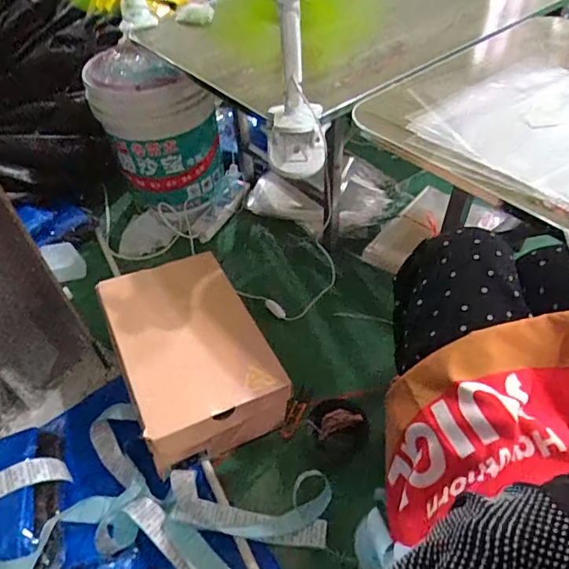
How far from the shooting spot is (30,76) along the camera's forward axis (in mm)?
1353

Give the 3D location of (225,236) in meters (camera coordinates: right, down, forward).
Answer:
(-0.159, -0.131, 1.314)

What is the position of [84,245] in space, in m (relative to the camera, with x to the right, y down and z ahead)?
(-0.523, -0.102, 1.267)

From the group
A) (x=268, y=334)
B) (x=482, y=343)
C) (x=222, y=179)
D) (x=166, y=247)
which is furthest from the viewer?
(x=222, y=179)

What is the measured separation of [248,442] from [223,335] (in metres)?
0.199

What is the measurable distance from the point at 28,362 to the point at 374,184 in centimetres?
101.2

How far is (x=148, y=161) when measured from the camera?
1209 mm

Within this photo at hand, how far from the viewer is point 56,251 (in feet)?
4.034

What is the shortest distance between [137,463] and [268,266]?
0.594m

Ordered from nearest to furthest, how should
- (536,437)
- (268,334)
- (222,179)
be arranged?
1. (536,437)
2. (268,334)
3. (222,179)

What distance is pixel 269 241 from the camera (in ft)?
4.329

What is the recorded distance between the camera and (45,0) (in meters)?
1.232

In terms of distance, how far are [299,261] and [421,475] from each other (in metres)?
0.863

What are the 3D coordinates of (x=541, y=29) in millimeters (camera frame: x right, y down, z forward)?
(524, -521, 989)

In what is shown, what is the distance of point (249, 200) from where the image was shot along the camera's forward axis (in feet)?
4.580

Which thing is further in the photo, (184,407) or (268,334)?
(268,334)

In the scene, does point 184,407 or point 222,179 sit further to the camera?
point 222,179

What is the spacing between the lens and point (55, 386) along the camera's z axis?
3.311 feet

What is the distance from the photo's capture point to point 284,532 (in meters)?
0.773

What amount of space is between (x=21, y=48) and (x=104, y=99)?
1.327 ft

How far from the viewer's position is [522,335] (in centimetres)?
45.9

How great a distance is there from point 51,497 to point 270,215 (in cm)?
86.2

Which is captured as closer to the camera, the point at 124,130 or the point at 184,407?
the point at 184,407
